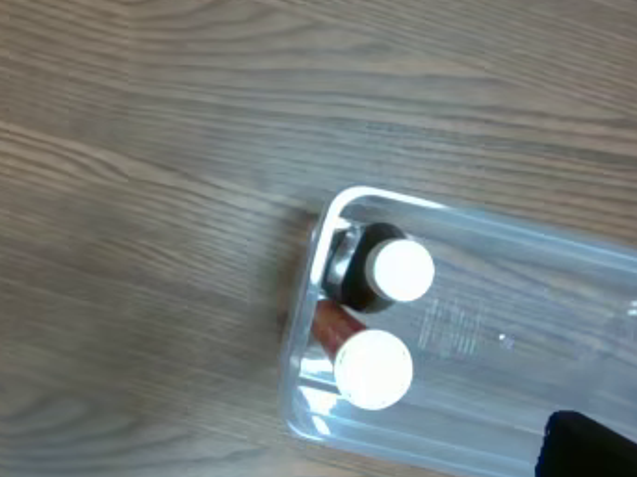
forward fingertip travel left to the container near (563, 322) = 10.7 in
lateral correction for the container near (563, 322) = Right
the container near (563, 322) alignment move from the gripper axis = Right: 8.5 in, down: 6.8 in
